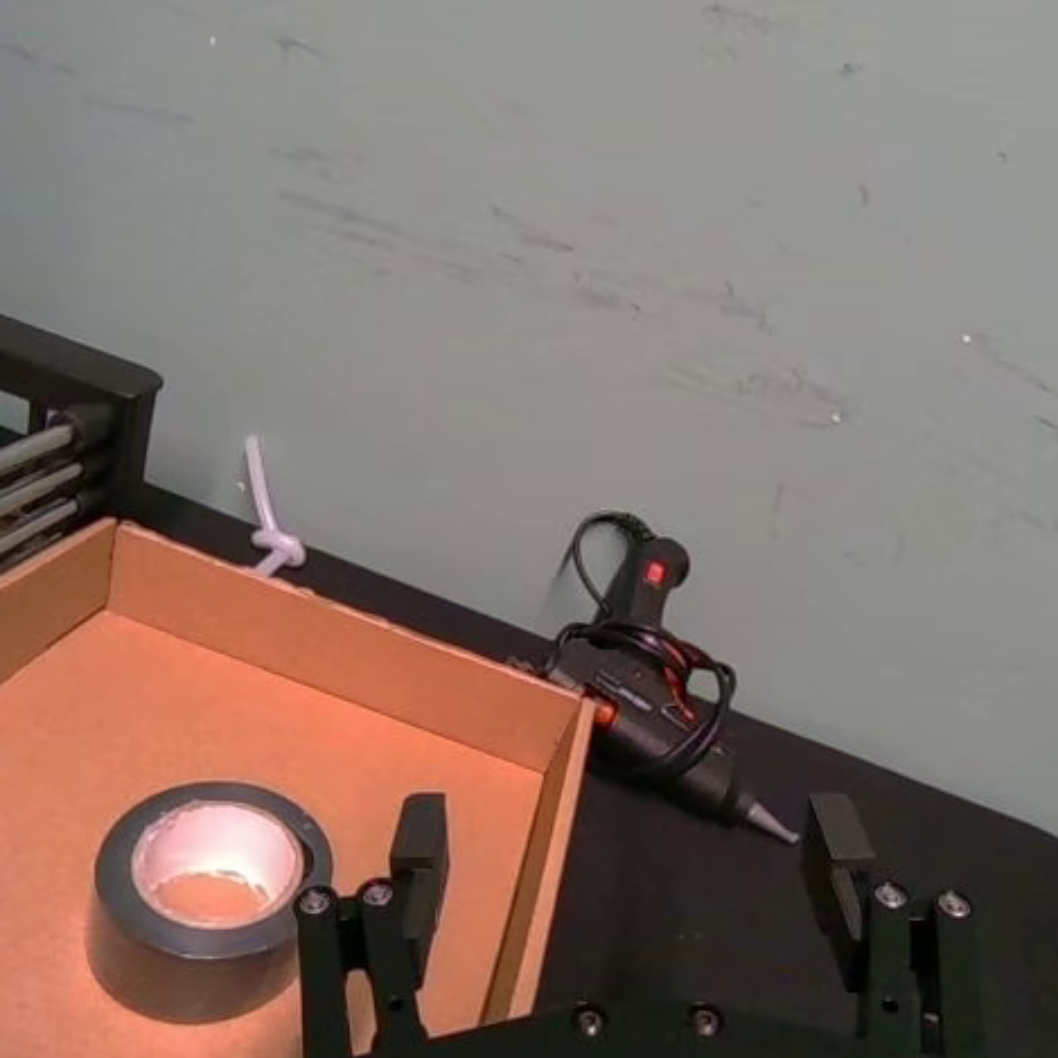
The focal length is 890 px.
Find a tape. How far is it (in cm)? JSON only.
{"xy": [201, 869], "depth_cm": 25.9}
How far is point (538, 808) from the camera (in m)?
0.334
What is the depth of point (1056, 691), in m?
0.428
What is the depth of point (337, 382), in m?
0.422
